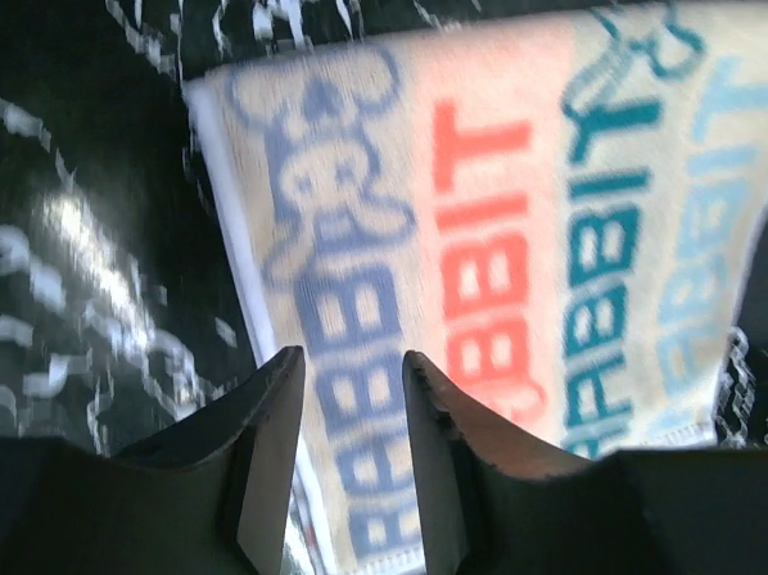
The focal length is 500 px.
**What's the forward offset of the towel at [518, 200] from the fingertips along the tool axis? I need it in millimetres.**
78

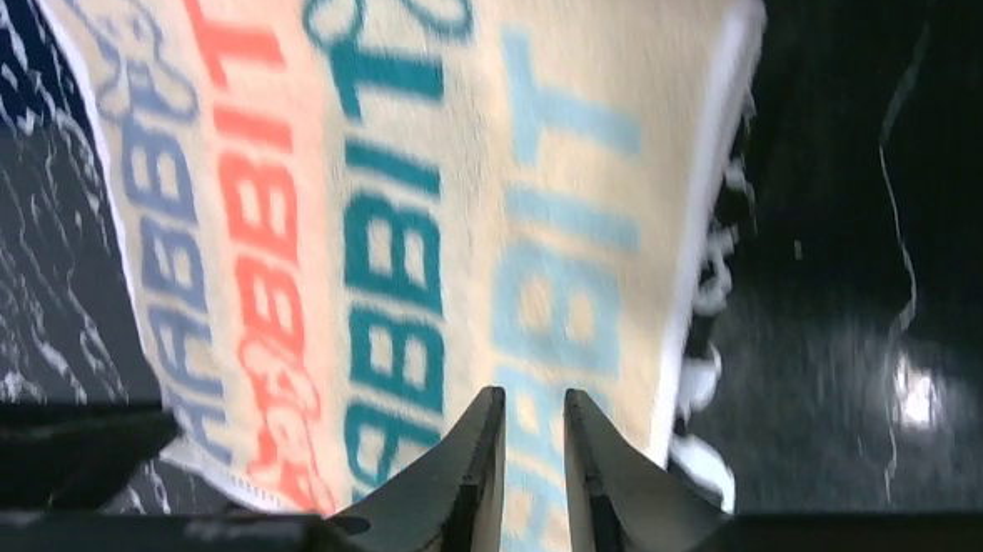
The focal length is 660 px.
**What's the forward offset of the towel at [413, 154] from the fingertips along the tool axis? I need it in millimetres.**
79

